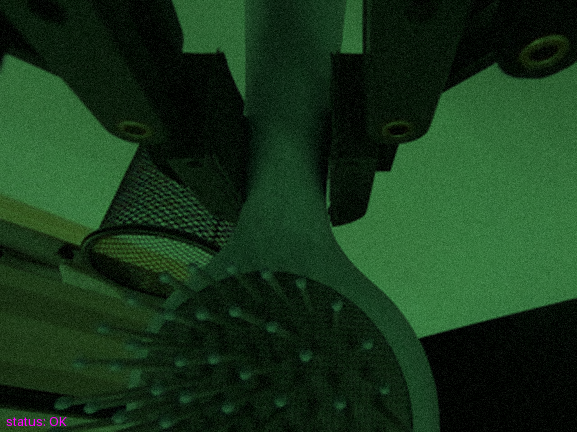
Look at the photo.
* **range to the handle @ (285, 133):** 8.9 cm
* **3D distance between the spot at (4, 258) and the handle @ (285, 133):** 227.0 cm
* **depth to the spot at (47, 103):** 26.8 cm
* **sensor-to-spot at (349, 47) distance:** 20.6 cm
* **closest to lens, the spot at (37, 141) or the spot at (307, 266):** The spot at (307, 266)
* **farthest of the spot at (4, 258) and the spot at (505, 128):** The spot at (4, 258)
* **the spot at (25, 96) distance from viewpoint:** 26.6 cm
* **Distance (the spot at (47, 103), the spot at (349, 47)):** 19.8 cm
